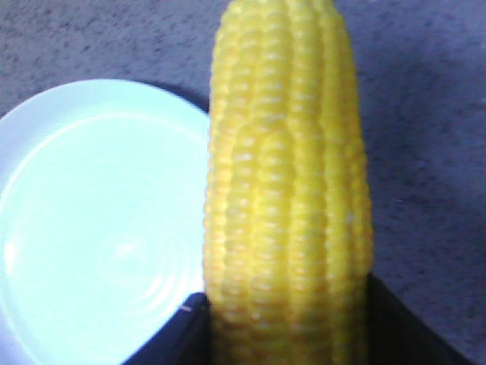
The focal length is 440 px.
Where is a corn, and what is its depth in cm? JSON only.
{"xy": [284, 214], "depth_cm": 10.0}
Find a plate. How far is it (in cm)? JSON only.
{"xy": [89, 250], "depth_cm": 24.0}
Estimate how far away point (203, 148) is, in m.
0.225
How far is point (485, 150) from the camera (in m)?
0.207
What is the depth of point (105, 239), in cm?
23.8
